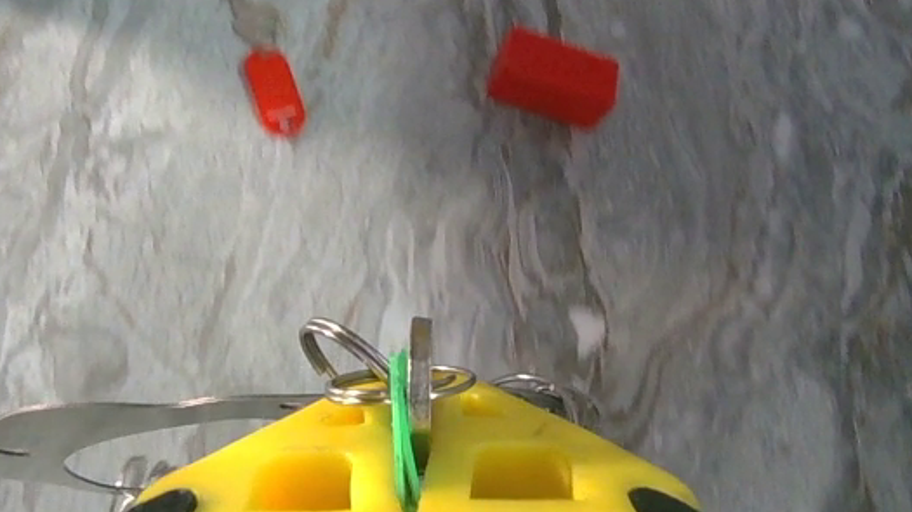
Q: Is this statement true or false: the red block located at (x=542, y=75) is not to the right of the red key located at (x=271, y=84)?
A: false
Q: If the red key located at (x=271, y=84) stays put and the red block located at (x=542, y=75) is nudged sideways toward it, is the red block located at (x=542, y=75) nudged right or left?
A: left
